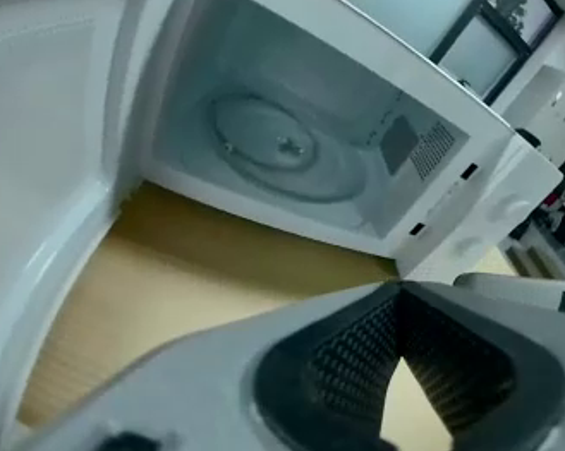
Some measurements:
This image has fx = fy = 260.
The spot at pixel (493, 323) has a depth from the camera of 6.3 centimetres.
The camera's distance to the spot at pixel (464, 318) comes out to 7.0 centimetres.
The camera's distance to the spot at pixel (454, 69) comes out to 185.4 centimetres.
In the real scene, the spot at pixel (464, 318) and the spot at pixel (430, 139) are separated by 27.0 centimetres, point to point.
The distance from the spot at pixel (261, 252) to the spot at pixel (479, 223) is 25.4 centimetres.
The spot at pixel (261, 252) has a depth from the camera of 31.1 centimetres.
